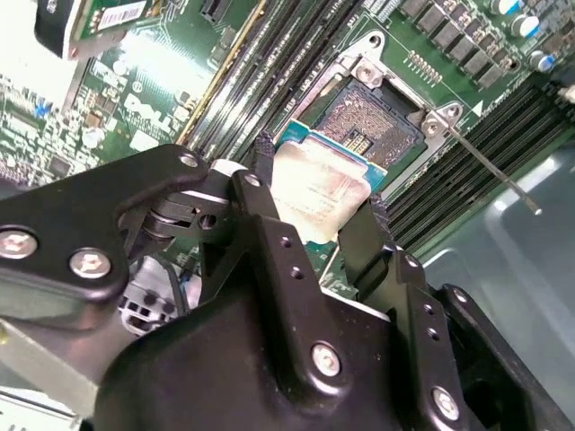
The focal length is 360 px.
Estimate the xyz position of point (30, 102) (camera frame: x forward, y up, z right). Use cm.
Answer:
(18.9, 6.0, -13.7)

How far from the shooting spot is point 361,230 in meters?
0.14

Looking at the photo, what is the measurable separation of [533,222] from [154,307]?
0.896 ft

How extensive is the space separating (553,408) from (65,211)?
0.379 ft

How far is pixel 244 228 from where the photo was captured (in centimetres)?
9.2

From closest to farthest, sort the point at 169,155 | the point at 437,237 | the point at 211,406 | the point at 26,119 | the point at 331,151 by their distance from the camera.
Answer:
the point at 211,406 → the point at 169,155 → the point at 331,151 → the point at 26,119 → the point at 437,237

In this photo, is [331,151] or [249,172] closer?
[249,172]

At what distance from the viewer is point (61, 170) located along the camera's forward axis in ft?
0.70

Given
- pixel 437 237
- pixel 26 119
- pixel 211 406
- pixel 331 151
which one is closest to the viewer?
pixel 211 406

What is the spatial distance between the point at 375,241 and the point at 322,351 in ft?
0.24

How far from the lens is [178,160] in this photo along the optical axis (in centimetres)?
10.1

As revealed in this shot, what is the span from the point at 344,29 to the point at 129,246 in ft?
0.45

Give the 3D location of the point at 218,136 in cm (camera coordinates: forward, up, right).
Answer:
(19.3, 4.2, -3.6)

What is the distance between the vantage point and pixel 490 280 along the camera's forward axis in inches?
7.53

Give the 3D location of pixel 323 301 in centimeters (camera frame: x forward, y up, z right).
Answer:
(7.4, -1.8, 0.8)

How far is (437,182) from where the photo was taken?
208 millimetres

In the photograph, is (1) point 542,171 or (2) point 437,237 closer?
(1) point 542,171

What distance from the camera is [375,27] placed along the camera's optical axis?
16.3cm

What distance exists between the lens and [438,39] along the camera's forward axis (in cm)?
15.9

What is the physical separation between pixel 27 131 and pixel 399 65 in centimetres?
20.4

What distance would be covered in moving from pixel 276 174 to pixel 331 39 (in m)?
0.07

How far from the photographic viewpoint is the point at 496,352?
0.09 metres

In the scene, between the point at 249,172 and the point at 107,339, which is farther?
the point at 249,172
